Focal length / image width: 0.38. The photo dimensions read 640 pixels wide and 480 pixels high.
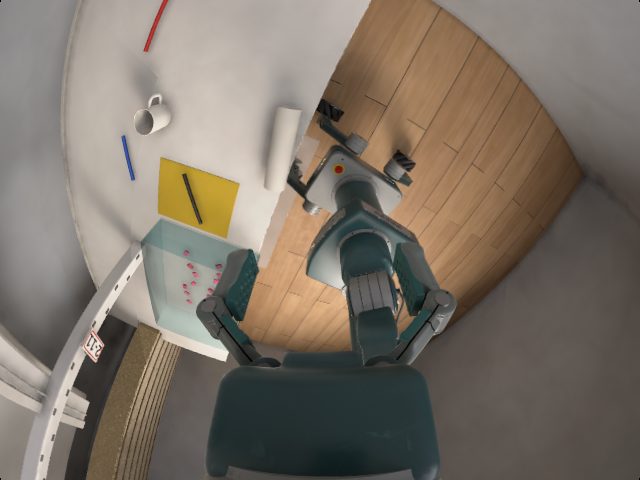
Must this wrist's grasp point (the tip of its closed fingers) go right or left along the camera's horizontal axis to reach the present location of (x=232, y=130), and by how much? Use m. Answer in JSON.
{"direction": "left", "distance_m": 0.235}

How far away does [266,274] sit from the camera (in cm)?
195.2

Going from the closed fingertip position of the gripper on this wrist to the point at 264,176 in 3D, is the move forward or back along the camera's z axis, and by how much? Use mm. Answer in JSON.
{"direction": "forward", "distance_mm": 530}

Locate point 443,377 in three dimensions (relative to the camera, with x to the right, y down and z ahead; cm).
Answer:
(145.7, 162.2, 225.5)

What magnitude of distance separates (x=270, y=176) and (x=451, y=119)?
3.987 feet

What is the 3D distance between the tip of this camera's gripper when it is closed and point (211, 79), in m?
0.617

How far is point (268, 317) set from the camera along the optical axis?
2340 mm

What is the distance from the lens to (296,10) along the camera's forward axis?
1.238ft

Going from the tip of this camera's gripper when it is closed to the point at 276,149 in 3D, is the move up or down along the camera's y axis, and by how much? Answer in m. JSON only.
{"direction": "up", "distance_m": 0.227}

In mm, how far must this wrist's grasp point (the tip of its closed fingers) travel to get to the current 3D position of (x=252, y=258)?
36

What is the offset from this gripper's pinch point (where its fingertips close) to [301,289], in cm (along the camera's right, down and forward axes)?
(-16.3, 42.2, 193.7)

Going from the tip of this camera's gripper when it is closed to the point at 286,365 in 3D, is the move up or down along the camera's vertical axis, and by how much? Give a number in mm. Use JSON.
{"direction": "down", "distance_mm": 26}

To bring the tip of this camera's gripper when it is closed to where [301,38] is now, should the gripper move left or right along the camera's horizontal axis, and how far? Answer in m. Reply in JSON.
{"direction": "left", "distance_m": 0.046}

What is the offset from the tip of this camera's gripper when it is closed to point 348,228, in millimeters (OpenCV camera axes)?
(75, -40, 531)

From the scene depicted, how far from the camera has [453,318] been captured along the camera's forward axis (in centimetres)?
239.6

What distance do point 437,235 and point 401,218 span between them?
14.13 inches

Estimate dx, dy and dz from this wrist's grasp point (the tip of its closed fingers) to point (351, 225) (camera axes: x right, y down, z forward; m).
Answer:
(0.083, -0.047, 0.525)

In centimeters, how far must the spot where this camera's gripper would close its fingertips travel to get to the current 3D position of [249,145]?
57.5

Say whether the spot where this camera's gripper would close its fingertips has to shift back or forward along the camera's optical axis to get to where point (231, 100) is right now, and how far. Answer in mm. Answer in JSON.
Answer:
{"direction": "forward", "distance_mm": 396}

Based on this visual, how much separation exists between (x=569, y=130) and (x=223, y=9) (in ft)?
6.941
